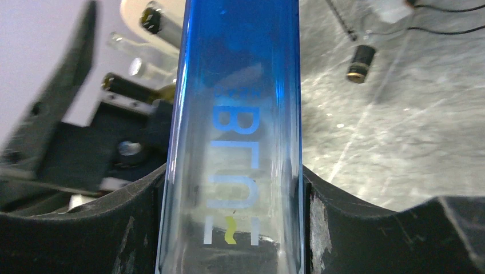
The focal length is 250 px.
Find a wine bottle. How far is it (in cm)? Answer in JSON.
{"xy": [115, 84], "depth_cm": 32.4}
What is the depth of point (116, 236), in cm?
7.9
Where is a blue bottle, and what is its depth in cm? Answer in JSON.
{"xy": [231, 225], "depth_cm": 9.8}
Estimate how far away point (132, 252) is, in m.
0.090
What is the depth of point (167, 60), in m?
0.494
